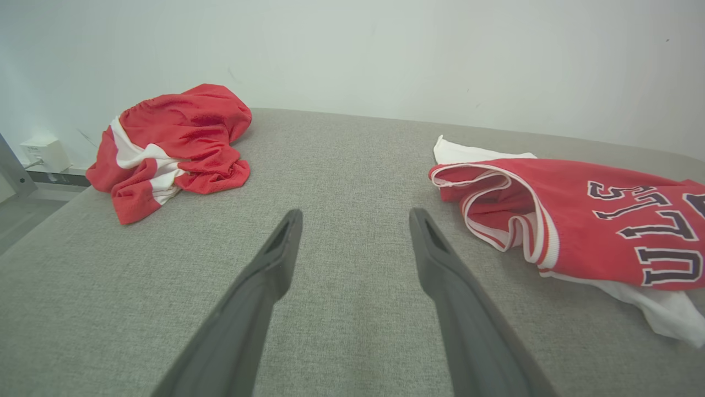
**Question:** I want to know how far the spot at (x=329, y=240) is from the camera. Use centimetres. Tell me briefly.
**Answer:** Estimated at 23.6 cm.

**Question:** Estimate how far from the lens the spot at (x=163, y=138) is. Use centimetres. Tell me briefly.
**Answer:** Roughly 30.4 cm from the viewpoint.

**Question:** Distance of the spot at (x=616, y=77) from the lens? Use centimetres. Tell me briefly.
**Answer:** Roughly 58.5 cm.

**Question:** Which would the camera see as farther away: the spot at (x=180, y=137) or the spot at (x=463, y=316)? Tell me briefly.
**Answer:** The spot at (x=180, y=137) is further away.

**Question:** Let me know the depth of the spot at (x=145, y=333). Use centimetres. Tell me briefly.
**Answer:** 17.4 cm.

**Question:** How far apart, point to point, are the spot at (x=616, y=77) and the spot at (x=145, y=333)? Use centimetres. Tell me briefly.
**Answer:** I'd say 93.1 cm.

**Question:** Guess how far the spot at (x=59, y=331) is from the lens. Use centimetres. Tell me briefly.
**Answer:** 17.0 cm or so.

**Question:** Estimate how far the spot at (x=59, y=331) lies from the spot at (x=180, y=137) in the physical scene. Use centimetres. Tell me briefly.
**Answer:** It's about 21.4 cm.

